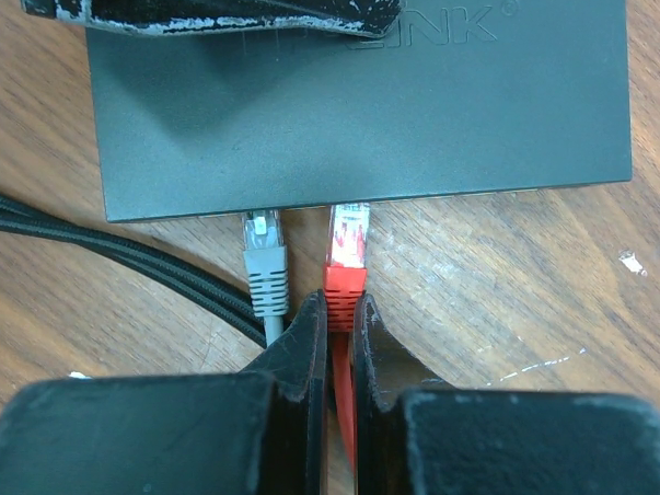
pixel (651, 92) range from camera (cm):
15.2
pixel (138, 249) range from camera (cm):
14.8
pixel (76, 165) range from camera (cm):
14.9
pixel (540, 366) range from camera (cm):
15.7
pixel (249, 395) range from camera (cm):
3.5
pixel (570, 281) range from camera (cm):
15.5
